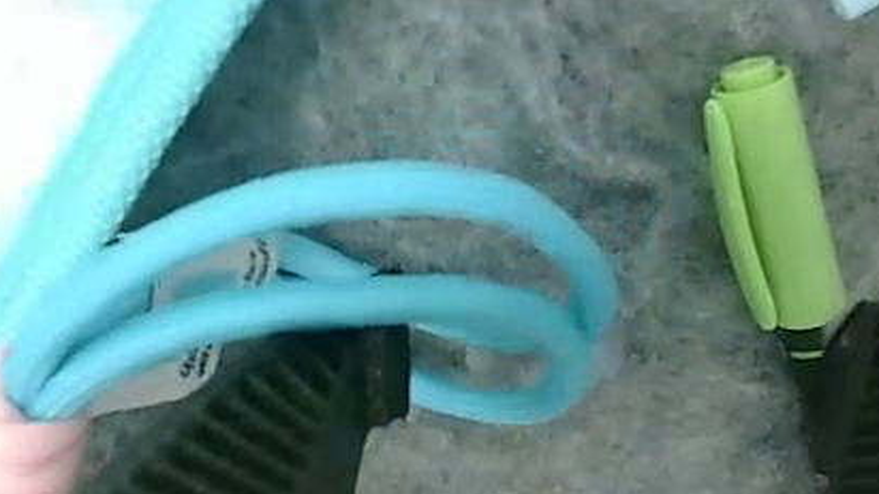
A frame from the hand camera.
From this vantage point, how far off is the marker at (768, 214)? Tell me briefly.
The z-distance from the camera to the marker at (768, 214) is 138 millimetres.
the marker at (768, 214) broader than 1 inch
No.
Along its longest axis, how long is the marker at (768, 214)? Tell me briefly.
The true length of the marker at (768, 214), not its pixel size, is 47 millimetres.
